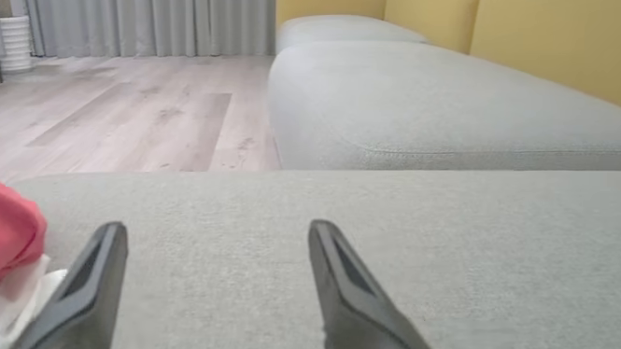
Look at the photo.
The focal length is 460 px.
1. distance pixel [502, 124] and pixel [297, 61]
(A) 1363 mm
(B) 718 mm
(C) 2586 mm
(B) 718 mm
2. Estimate how far from the lens pixel [453, 318] is.
(A) 630 mm
(B) 265 mm
(C) 408 mm
(B) 265 mm
3. Pixel [407, 111] is less than 2000 mm from camera, true?
(A) Yes
(B) No
(A) Yes
4. Along the viewing direction, how far away is pixel [278, 308]?
(A) 647 mm
(B) 409 mm
(C) 1022 mm
(D) 259 mm
(D) 259 mm
5. Please tell me the depth of pixel [250, 9] as seen from the camera.
(A) 2136 mm
(B) 3586 mm
(B) 3586 mm
6. Check: pixel [502, 124] nearer than 500 mm to camera?
(A) Yes
(B) No
(B) No
7. Is pixel [259, 138] farther from the camera than pixel [297, 61]?
(A) No
(B) Yes
(B) Yes
